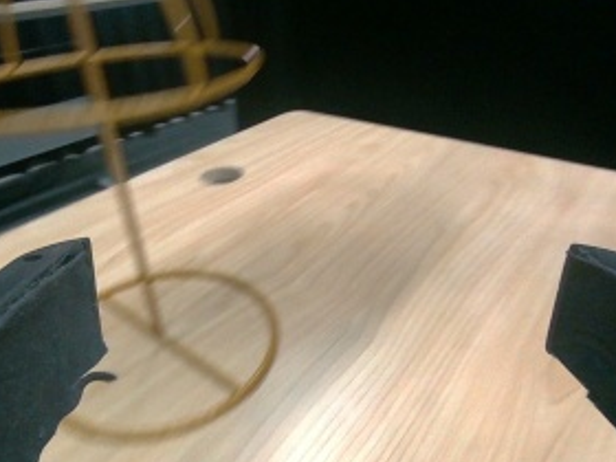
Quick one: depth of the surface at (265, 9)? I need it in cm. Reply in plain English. I'd estimate 151.2 centimeters.
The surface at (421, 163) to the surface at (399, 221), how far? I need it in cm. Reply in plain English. 14.4 centimeters or so.
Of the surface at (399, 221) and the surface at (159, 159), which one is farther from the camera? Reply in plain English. Probably the surface at (159, 159).
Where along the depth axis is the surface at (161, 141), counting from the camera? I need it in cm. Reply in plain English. Approximately 247.6 centimeters.
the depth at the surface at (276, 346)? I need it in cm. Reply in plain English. Its depth is about 31.5 centimeters.
